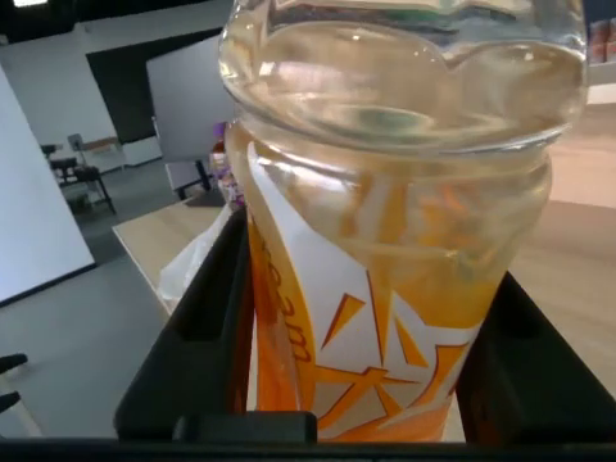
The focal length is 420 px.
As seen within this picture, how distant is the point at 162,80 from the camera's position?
1234mm

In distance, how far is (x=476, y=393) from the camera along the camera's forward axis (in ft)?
0.28

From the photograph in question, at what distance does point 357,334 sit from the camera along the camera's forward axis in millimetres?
84

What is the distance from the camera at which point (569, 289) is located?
0.42 m

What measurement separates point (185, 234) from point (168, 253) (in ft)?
0.34

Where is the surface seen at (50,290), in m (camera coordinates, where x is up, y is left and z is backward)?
(-0.477, 2.054, -3.389)

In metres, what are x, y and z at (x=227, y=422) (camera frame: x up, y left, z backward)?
(-0.029, 0.012, -0.063)

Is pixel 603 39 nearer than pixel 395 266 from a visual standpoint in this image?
No

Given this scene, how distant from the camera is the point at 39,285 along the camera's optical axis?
319.6cm

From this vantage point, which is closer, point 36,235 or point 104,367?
point 104,367

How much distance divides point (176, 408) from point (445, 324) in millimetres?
51

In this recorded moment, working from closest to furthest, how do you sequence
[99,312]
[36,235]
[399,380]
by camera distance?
[399,380] → [99,312] → [36,235]

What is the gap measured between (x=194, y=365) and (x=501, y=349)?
56 millimetres

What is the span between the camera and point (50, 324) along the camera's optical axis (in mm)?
2734

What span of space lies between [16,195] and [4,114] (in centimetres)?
56.1

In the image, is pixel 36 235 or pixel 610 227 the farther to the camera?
pixel 36 235

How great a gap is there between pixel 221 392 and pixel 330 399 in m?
0.03

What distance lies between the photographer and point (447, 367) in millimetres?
86

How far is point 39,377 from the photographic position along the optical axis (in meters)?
2.12

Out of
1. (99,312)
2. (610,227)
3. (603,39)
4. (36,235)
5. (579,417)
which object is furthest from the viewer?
(36,235)

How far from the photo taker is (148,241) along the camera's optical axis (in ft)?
3.32

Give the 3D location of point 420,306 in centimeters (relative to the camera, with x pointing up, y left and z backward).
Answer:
(-1.4, -2.2, -8.0)

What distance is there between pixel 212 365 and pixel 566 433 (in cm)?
5.8
